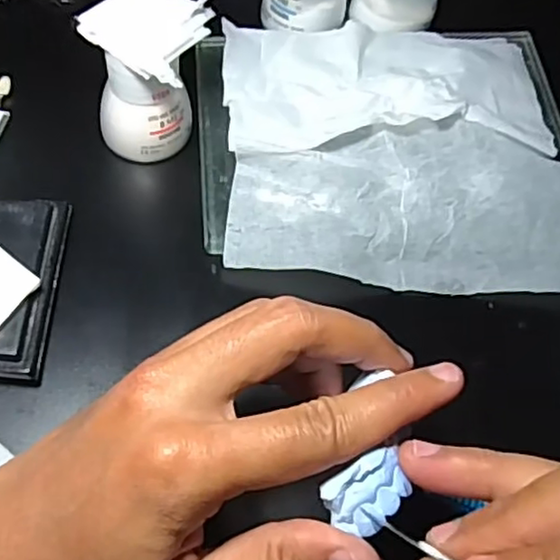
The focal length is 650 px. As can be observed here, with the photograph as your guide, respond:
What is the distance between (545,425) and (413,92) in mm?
183

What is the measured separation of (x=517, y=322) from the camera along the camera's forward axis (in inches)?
13.25

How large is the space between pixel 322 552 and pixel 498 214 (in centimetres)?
21.6

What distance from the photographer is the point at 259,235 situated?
0.328 metres

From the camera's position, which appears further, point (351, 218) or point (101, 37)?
point (351, 218)

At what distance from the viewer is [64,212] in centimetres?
32.0

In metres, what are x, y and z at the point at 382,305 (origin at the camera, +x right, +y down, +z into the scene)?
(0.048, 0.013, 0.333)

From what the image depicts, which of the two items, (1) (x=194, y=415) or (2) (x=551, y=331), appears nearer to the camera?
(1) (x=194, y=415)

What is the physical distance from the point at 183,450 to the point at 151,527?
0.025m

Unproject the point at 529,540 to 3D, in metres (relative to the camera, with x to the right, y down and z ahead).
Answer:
(0.061, 0.065, 0.169)

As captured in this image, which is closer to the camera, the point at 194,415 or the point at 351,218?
the point at 194,415

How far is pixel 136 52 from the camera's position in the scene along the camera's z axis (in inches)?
11.94

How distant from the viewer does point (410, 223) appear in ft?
1.124

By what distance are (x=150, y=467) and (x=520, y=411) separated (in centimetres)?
20.2

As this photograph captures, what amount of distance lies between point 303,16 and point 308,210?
0.438 ft

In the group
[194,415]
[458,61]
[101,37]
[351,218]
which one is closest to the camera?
[194,415]

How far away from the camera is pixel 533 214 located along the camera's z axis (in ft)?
1.144

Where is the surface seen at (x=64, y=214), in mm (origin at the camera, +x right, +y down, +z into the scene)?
(-109, -33, 319)

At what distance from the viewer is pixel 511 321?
33.7 cm

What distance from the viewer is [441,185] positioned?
34.9 centimetres

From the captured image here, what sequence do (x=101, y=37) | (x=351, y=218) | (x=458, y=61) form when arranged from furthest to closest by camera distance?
(x=458, y=61) > (x=351, y=218) > (x=101, y=37)

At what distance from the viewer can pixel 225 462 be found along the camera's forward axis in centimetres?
17.7

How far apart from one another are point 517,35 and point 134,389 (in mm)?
347
